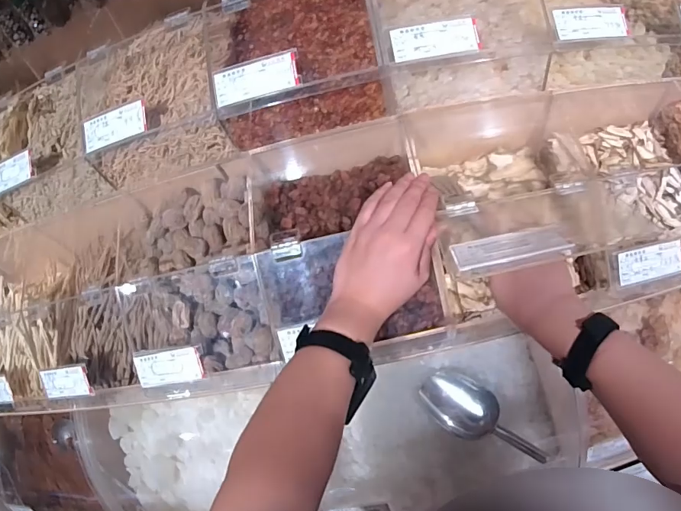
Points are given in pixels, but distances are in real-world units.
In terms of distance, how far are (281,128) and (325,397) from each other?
32.3 cm

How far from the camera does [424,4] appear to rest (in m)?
0.572

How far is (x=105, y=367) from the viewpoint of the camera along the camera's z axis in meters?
0.611

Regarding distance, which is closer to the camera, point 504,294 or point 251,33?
point 504,294

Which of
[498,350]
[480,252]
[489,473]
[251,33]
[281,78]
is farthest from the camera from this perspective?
[498,350]

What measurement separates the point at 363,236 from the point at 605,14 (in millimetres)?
381

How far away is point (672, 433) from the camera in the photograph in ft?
0.868

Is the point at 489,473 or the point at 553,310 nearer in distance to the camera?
the point at 553,310

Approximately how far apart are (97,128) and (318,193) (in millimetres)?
302

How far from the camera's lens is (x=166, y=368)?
52.5 centimetres

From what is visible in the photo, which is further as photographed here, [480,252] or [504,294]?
[504,294]

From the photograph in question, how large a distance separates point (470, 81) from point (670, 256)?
32.0 cm

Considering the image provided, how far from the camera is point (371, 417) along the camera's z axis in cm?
78.4

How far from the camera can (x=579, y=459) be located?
0.591m

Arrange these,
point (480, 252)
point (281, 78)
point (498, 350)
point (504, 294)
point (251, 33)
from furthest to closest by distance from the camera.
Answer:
point (498, 350), point (251, 33), point (281, 78), point (504, 294), point (480, 252)

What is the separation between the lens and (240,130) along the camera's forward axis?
542mm

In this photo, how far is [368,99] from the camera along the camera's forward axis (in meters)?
0.523

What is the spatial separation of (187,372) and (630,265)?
52.5 centimetres

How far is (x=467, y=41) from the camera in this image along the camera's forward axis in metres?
0.455

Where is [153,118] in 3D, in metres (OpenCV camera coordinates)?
(-0.239, -0.165, 0.540)

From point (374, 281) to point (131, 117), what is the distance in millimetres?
345

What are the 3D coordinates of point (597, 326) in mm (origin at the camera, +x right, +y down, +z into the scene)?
(212, 62, 348)

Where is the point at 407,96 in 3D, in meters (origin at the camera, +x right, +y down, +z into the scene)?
(0.074, -0.186, 0.526)
